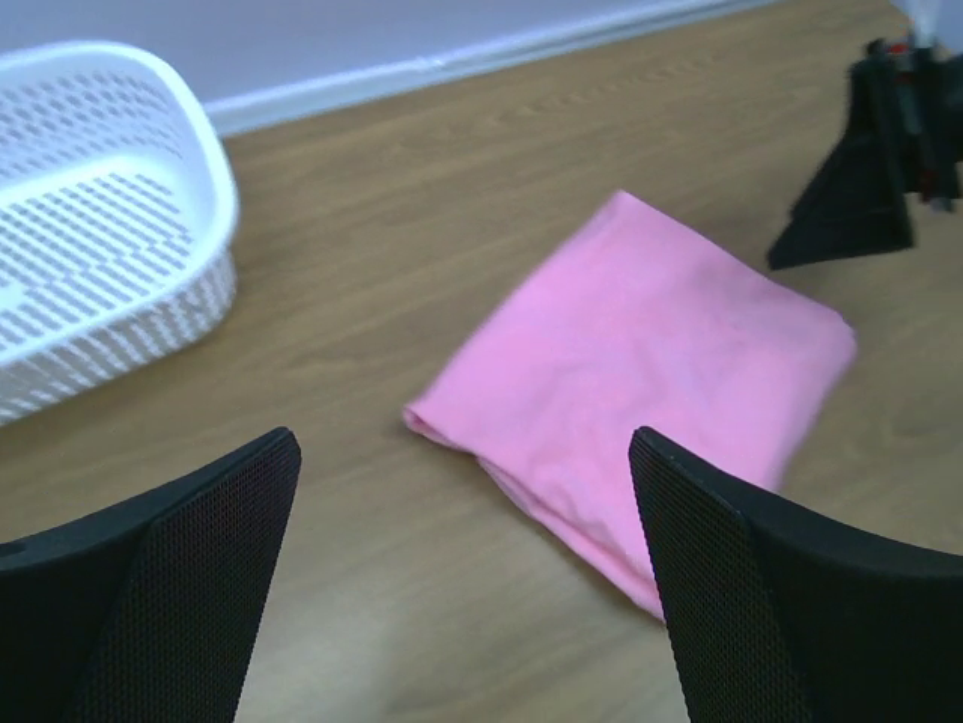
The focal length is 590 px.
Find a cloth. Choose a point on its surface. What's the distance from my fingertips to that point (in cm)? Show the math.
Where the fingertips would meet: at (462, 434), depth ≈ 14.9 cm
Cloth: at (640, 327), depth ≈ 43.5 cm
Forward = object depth - fingertip depth = 43.5 - 14.9 = 28.6 cm
Right of the fingertips ≈ 12.0 cm
Down from the fingertips ≈ -4.7 cm
Distance = √(forward² + right² + down²) = √(28.6² + 12.0² + (-4.7)²) = 31.4 cm
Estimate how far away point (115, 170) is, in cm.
46.3
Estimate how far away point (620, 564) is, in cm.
35.4
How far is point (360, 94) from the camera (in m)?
0.536
